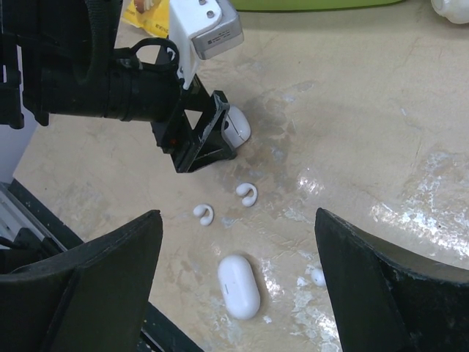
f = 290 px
(1) In gripper-forward terms, how far away is the earbud at x=243, y=188 from the tips?
Solution: 12.7 centimetres.
(2) how far left-right is the earbud at x=243, y=188 relative to the hand
Solution: 0.5 centimetres to the right.
